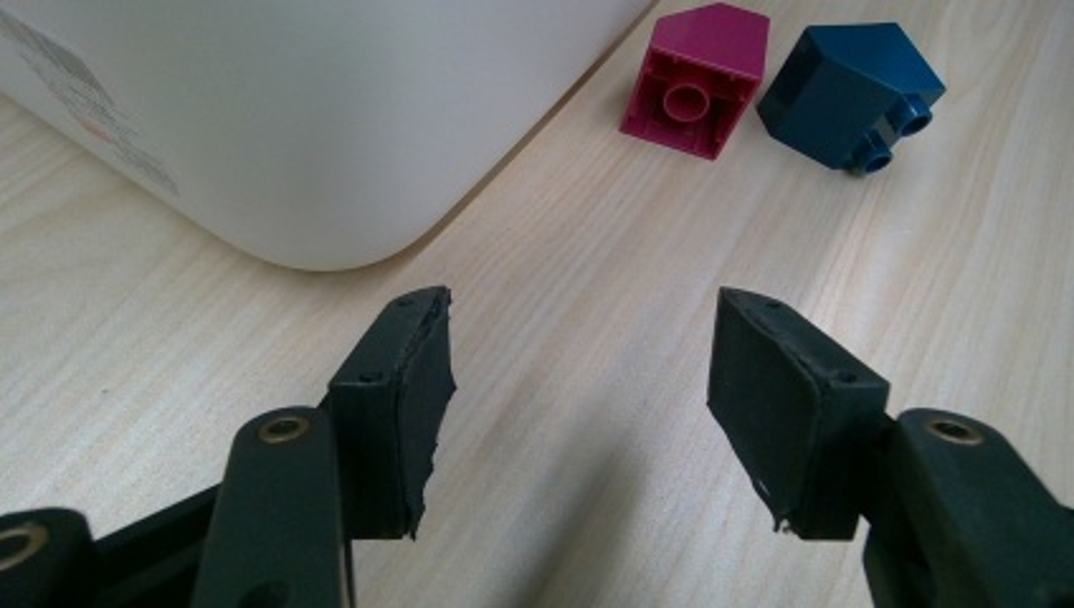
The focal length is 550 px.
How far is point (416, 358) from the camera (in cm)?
7.6
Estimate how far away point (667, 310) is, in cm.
14.5
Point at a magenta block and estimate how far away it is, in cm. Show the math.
Position in the image: (702, 69)
Endpoints: (647, 58), (752, 94)
Apparent size = √((752 − 647)² + (94 − 58)²) = 111 px
Real size ≈ 3.1 cm
Distance = focal length × real size / apparent size = 550 × 3.1 / 111 = 15.4 cm
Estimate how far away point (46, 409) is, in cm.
11.7
